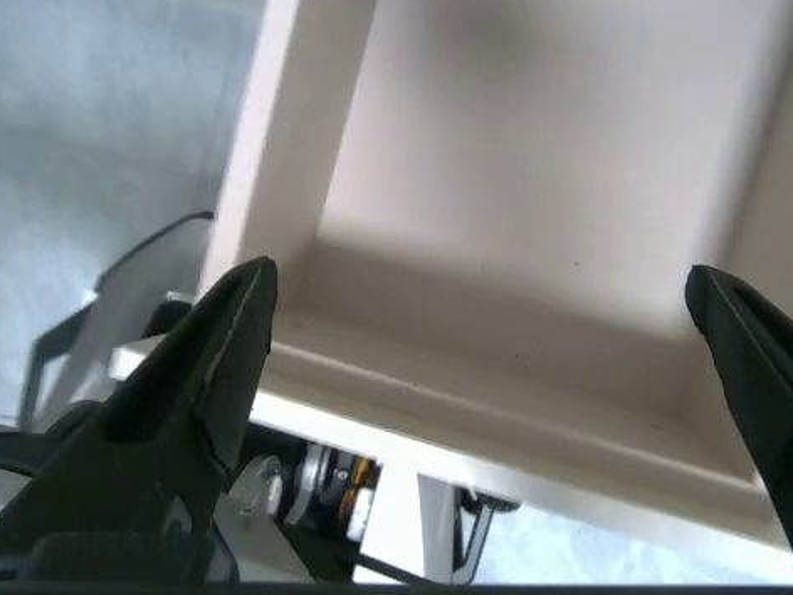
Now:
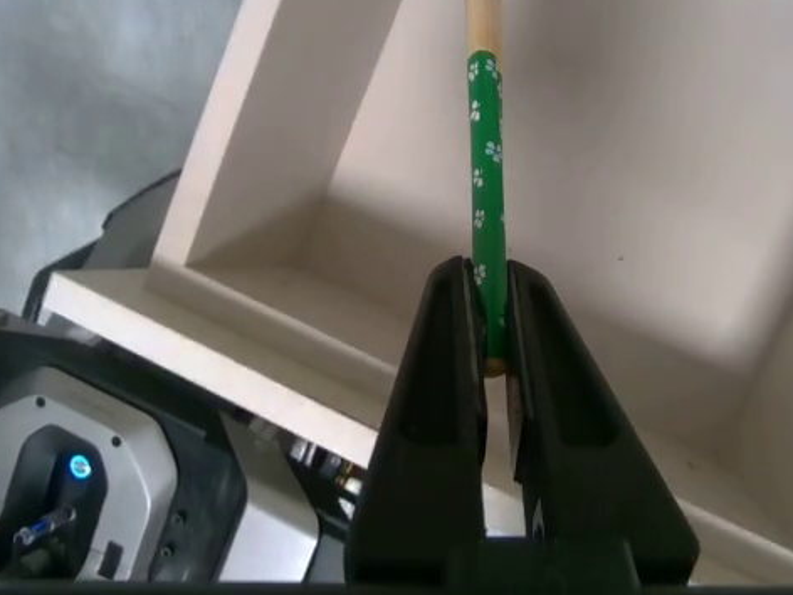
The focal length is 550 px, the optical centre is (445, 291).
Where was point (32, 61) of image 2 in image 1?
out of view
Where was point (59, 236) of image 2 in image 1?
[39, 302]
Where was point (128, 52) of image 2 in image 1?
[85, 115]
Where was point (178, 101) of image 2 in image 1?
[142, 156]
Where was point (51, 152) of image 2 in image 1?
[19, 220]
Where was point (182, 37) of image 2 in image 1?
[137, 95]
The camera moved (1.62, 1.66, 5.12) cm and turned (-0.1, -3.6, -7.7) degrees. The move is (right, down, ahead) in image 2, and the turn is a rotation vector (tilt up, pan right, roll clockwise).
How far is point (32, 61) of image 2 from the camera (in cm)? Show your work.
Same point in image 1: out of view, so can't triangulate
Depth: about 82.9 cm
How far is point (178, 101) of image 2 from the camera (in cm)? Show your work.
Same point in image 1: (142, 156)
Lens distortion: small
With the camera's turn undone = (142, 156) rotated by (0.1, 3.6, 7.7) degrees = (205, 123)
Disparity in x = 205 - 178 = 27 px
Pixels from centre = 205 - 445 = -240 px
Depth = (focal length * move right - pixels from centre * move ahead) / disparity = (550 * 1.62 - (-240) * 5.12) / 27 = (891 - (-1228.8)) / 27 = 2119.8 / 27 = 78.5 cm
